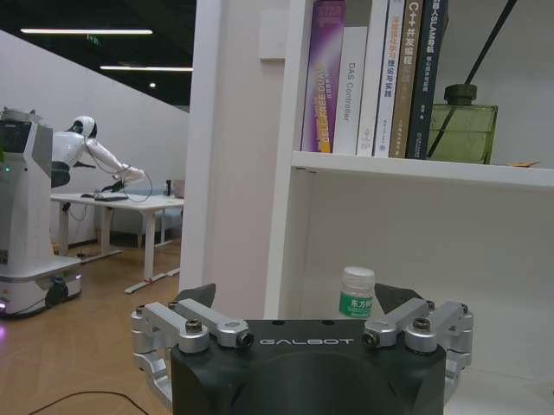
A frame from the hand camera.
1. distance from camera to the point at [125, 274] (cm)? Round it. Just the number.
323
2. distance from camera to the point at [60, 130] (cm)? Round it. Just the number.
356
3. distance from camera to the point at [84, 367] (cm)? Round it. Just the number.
173
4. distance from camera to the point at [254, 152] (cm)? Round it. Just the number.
67
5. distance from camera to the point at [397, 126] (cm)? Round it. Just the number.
42
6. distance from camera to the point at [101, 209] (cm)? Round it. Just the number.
405
